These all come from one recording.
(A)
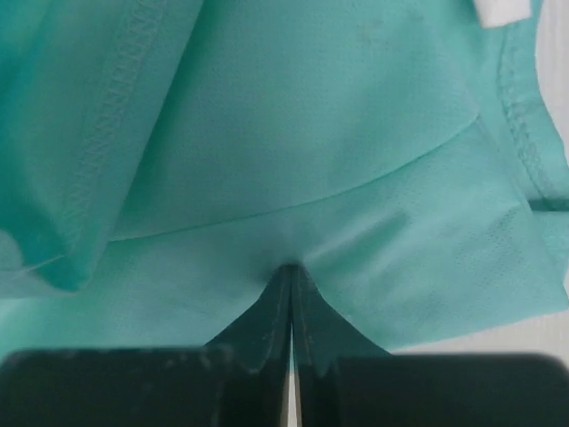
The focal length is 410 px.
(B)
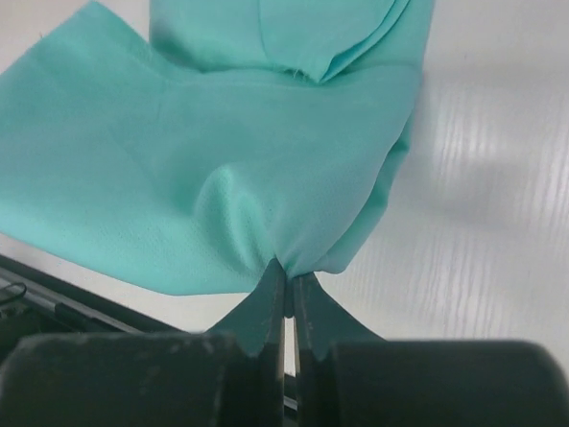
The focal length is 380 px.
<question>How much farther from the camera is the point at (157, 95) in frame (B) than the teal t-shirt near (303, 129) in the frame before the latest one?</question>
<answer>12.2 cm</answer>
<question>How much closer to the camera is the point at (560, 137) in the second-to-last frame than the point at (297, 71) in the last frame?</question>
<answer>9.7 cm</answer>
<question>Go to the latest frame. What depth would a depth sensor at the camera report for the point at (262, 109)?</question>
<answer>24.5 cm</answer>
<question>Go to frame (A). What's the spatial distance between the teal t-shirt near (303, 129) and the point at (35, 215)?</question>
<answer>8.5 cm</answer>
